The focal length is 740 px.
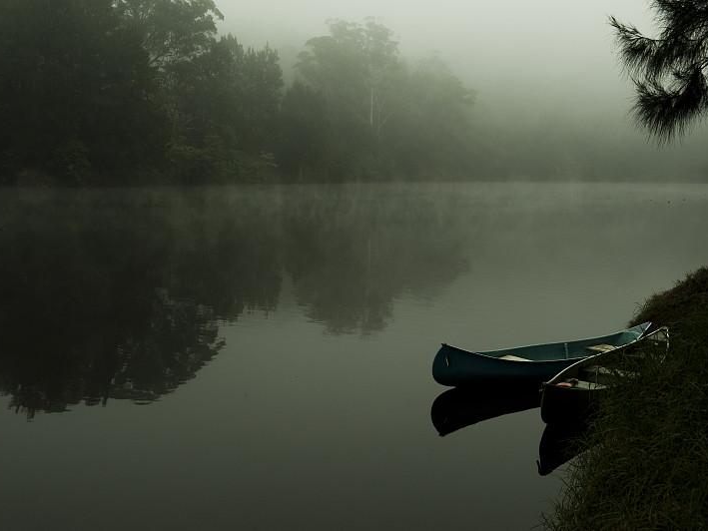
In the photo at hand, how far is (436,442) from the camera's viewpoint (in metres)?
9.10

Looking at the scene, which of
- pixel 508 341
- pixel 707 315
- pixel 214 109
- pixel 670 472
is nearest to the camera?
pixel 670 472

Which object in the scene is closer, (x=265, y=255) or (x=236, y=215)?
(x=265, y=255)

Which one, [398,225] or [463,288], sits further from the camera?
[398,225]

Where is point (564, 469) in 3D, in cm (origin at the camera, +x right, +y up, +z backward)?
(242, -234, -841)

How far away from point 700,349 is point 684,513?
7.94 feet

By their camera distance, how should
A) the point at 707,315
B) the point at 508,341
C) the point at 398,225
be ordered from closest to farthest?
the point at 707,315, the point at 508,341, the point at 398,225

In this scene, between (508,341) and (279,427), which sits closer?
(279,427)

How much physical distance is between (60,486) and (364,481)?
123 inches

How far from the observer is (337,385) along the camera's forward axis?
36.2 ft

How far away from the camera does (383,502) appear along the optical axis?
7.43 m

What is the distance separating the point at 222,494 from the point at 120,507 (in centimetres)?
97

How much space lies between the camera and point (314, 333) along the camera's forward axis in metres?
14.4

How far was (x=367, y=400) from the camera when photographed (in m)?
10.4

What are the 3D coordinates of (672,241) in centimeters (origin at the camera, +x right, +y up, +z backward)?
(1399, 107, -3207)

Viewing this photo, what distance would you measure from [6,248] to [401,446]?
20707 millimetres

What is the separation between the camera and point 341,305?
57.1ft

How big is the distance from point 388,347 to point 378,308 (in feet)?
12.4

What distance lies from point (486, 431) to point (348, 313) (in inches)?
287

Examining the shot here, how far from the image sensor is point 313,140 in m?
71.9

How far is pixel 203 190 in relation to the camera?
61.4m

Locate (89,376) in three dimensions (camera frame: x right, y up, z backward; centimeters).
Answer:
(-402, -169, -1128)

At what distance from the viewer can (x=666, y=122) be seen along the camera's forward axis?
11.8 meters
